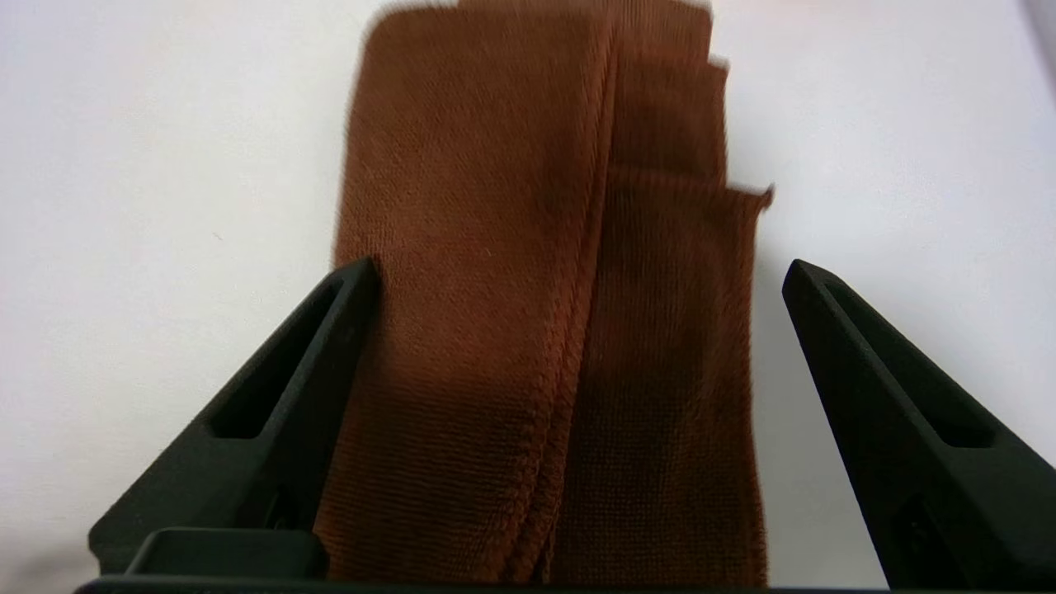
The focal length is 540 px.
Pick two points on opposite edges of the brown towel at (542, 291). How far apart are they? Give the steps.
Actual size ≈ 8.5 cm
Opposite edges: (384, 290), (748, 294)
Size in the image = √((748 − 384)² + (294 − 290)²) = 364 px
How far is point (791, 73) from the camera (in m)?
0.20
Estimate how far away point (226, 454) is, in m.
0.07
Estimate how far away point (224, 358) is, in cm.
14.9
